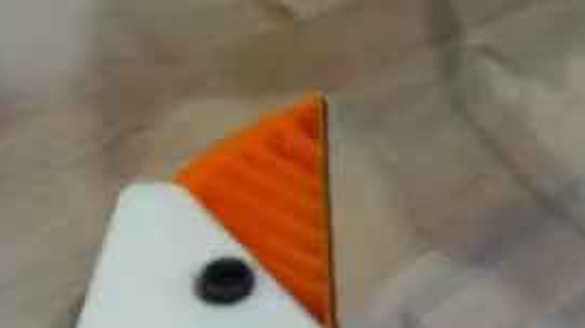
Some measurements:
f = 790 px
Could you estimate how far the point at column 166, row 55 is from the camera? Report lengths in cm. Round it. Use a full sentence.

The depth of the point at column 166, row 55 is 38 cm.

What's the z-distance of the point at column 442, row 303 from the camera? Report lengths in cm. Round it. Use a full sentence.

The z-distance from the camera to the point at column 442, row 303 is 36 cm.

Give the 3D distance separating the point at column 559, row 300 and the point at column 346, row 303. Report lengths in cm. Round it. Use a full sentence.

The distance separating the point at column 559, row 300 and the point at column 346, row 303 is roughly 11 cm.

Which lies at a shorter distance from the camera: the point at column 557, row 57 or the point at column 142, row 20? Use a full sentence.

Comparing how far the point at column 557, row 57 and the point at column 142, row 20 are from the camera, the nearer is the point at column 142, row 20.

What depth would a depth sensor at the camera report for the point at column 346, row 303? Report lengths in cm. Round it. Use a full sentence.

The distance from the camera to the point at column 346, row 303 is 35 cm.

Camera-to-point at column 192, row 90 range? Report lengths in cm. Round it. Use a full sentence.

Looking through the camera, the point at column 192, row 90 is about 37 cm away.

